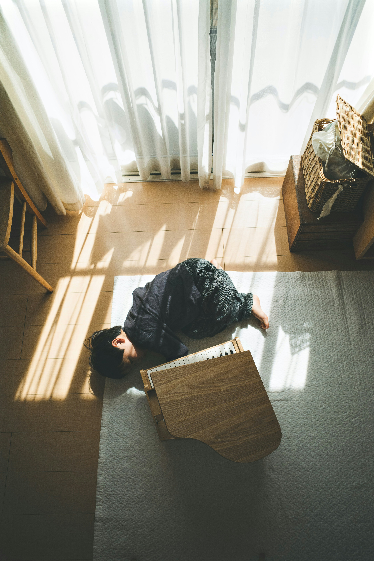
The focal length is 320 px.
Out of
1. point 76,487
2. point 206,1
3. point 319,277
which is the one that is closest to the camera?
point 206,1

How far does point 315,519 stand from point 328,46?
79.0 inches

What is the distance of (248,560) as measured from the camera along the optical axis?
4.16ft

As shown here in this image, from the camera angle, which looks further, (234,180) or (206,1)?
(234,180)

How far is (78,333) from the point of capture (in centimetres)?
169

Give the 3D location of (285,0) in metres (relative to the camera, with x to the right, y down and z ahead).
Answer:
(0.39, -1.10, 1.26)

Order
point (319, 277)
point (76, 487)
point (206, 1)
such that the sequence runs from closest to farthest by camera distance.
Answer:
1. point (206, 1)
2. point (76, 487)
3. point (319, 277)

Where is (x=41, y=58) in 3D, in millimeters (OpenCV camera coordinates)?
(-632, -963, 1386)

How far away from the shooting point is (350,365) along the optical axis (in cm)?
154

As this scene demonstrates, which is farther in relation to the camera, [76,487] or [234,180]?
[234,180]

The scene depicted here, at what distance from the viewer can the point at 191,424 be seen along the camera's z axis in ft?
3.79

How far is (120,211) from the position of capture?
1994mm

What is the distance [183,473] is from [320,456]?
1.98 feet

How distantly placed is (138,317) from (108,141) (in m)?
1.02

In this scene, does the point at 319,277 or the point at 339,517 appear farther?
the point at 319,277

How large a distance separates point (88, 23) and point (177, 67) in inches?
15.9

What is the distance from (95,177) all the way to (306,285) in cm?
135

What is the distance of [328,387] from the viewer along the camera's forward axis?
1503 mm

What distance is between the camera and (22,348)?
1678 millimetres

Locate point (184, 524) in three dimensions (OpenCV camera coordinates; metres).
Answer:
(-0.01, 1.01, 1.33)

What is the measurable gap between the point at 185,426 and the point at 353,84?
1.71 meters

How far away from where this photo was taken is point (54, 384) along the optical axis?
1.60 m

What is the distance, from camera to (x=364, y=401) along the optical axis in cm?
147
